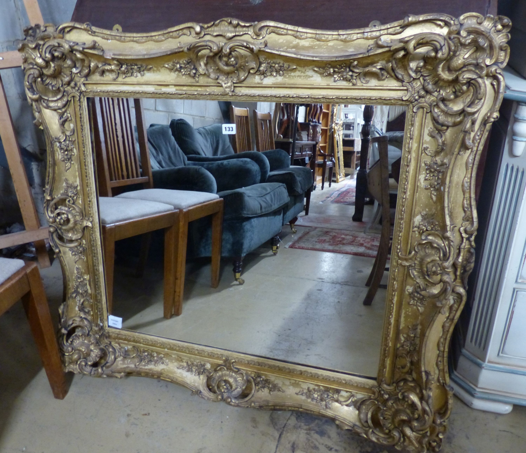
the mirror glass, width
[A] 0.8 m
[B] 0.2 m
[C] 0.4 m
[A] 0.8 m
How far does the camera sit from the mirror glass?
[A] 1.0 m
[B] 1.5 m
[B] 1.5 m
